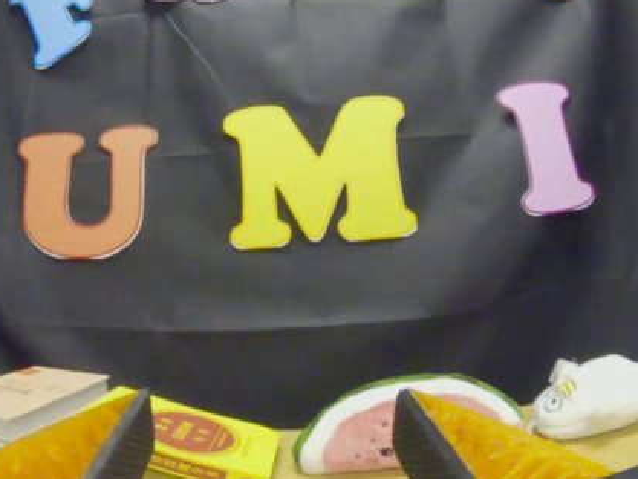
Q: Locate a watermelon-slice toy with one point.
A: [357, 429]
Q: The yellow packet is how far from the camera, in cm?
A: Approximately 58.9 centimeters.
Q: Relative to the camera, is pixel [208, 3] farther off than the white plush toy?
A: Yes.
